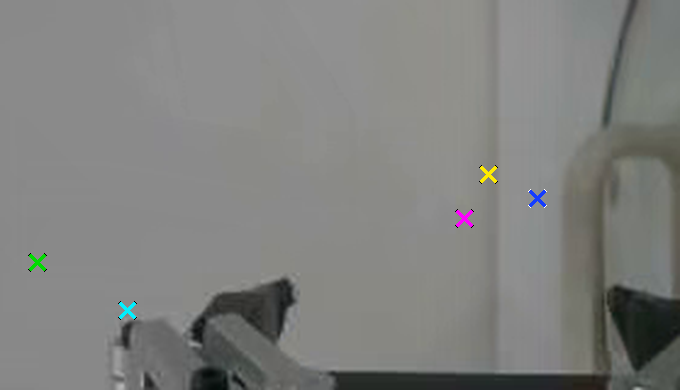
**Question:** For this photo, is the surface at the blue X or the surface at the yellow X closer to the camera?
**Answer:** the surface at the blue X

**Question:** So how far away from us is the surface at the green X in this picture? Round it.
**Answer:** 56 centimetres

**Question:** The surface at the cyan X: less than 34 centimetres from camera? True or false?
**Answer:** false

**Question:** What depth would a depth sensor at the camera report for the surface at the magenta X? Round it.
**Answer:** 56 centimetres

